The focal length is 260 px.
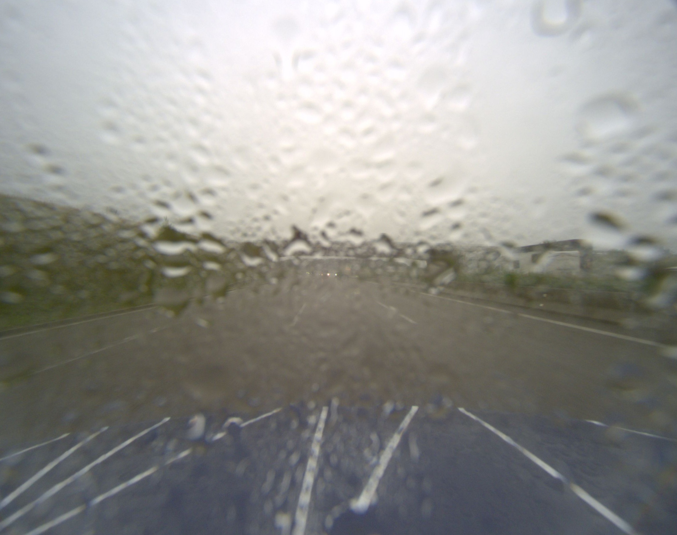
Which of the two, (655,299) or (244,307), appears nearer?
(655,299)

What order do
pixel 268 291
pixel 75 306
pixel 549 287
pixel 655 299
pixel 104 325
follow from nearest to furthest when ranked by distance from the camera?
pixel 655 299, pixel 104 325, pixel 549 287, pixel 75 306, pixel 268 291

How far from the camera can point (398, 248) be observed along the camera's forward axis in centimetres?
6698

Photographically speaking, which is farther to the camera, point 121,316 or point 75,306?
point 75,306

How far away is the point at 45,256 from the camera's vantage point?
1471cm

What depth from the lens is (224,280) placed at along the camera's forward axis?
116 feet

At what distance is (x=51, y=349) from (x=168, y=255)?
26818 millimetres

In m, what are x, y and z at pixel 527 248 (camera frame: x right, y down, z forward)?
(17.70, -1.76, 25.91)

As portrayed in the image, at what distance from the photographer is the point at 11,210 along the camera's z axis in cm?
1747

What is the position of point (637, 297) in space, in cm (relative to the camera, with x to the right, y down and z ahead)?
(740, 76, 693)

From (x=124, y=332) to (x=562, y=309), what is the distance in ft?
44.9

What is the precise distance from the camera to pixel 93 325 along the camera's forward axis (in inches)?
347

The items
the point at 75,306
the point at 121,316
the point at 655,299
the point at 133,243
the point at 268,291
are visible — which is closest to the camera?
the point at 655,299

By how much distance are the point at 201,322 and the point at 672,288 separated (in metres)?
13.0

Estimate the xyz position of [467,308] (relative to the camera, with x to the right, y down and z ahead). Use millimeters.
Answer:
(5515, 1790, 11656)

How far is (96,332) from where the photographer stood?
7.70m

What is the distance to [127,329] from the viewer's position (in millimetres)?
8170

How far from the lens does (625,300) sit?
23.8 feet

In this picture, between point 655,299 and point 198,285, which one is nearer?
point 655,299

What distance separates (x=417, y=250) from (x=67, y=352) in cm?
6831

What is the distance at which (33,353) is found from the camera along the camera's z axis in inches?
223

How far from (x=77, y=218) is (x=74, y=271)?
1154 cm

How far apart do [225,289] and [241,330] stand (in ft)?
67.1
